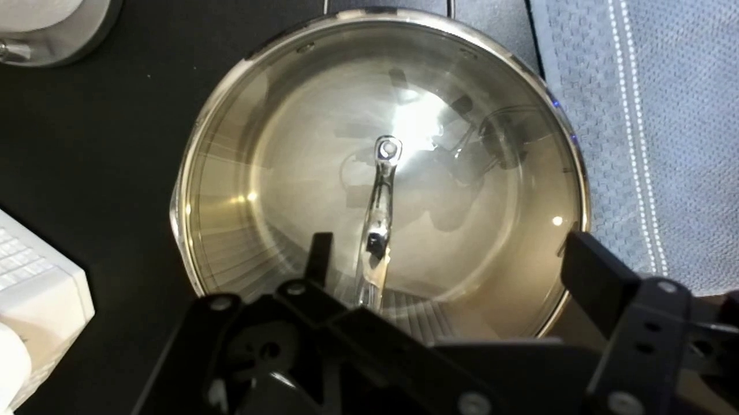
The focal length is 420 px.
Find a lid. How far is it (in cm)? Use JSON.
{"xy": [432, 179], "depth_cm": 36.7}
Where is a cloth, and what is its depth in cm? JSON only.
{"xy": [639, 55], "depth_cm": 32.8}
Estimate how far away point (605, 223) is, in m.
0.360
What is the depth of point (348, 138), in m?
0.363
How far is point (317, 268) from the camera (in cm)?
13.0
